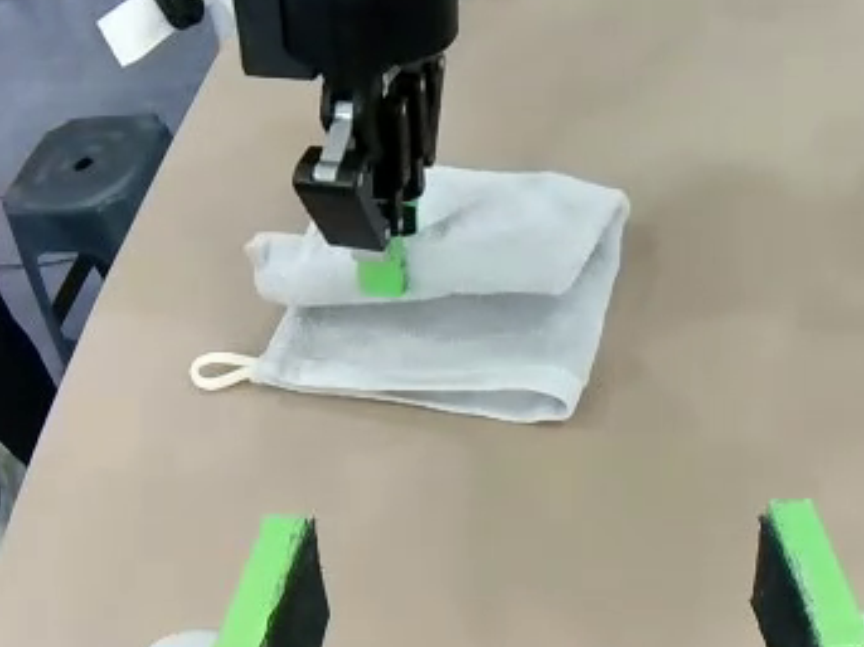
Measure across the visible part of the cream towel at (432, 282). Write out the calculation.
True size ~ 20.2 cm
Edge pixels: (251, 257), (608, 307)
Apparent size = sqrt((608 - 251)**2 + (307 - 257)**2) = 360 px
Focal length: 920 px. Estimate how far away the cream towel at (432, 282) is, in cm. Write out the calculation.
Depth = focal length * true size / apparent size = 920 * 20.2 / 360 = 51.6 cm
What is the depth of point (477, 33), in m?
0.71
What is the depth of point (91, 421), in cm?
46.0
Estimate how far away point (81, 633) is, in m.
0.37
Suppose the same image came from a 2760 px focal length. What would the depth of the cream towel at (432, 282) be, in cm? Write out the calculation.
Depth = focal length * true size / apparent size = 2760 * 20.2 / 360 = 154.9 cm
